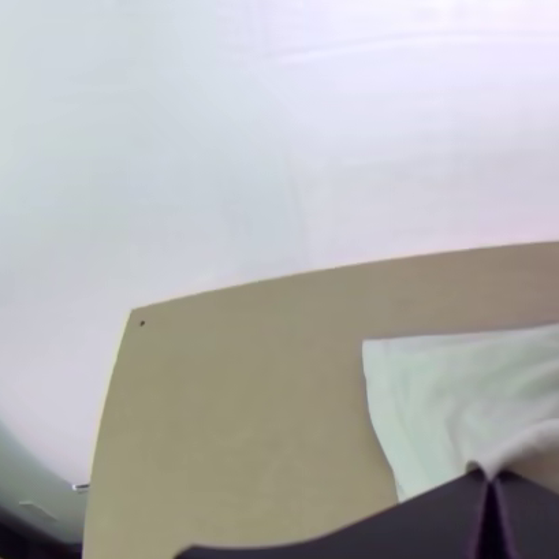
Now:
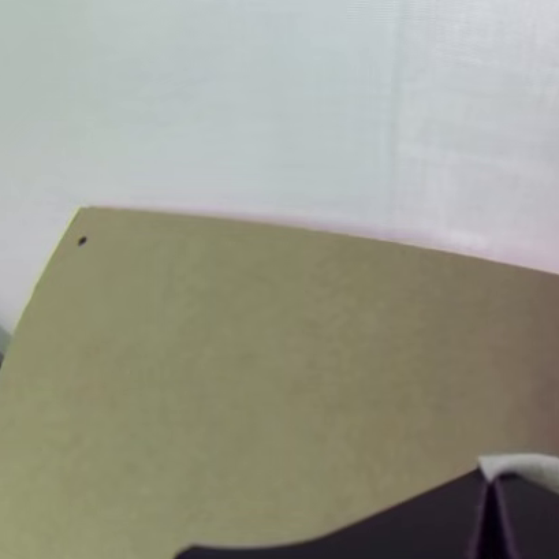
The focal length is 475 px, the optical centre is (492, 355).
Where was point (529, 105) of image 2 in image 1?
[356, 181]
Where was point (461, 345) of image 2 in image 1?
[362, 300]
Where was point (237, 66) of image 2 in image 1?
[220, 203]
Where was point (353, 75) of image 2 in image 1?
[276, 194]
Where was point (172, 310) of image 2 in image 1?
[215, 332]
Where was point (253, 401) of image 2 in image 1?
[270, 352]
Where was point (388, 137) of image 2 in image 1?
[300, 218]
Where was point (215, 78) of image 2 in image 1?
[210, 212]
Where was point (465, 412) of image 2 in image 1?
[371, 324]
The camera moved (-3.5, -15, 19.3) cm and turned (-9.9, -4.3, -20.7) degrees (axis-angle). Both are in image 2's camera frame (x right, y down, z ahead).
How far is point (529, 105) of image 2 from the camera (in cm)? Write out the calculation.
Same point in image 1: (356, 181)
Lens distortion: too large to triangulate
Estimated depth ≈ 18.0 cm
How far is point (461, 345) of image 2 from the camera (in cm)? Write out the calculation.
Same point in image 1: (362, 300)
Lens distortion: small
Without the rotation = (362, 300) rotated by (9.9, 4.3, 20.7) degrees = (438, 180)
Shift in y = 180 - 345 = -165 px
Pixels from centre = 180 - 355 = -175 px
Depth = (focal length · move down - pixels from centre · move ahead) / shift = (475 · (-15) - (-175) · 19.3) / (-165) = (-7125 - (-3377.5)) / (-165) = -3747.5 / (-165) = 22.7 cm
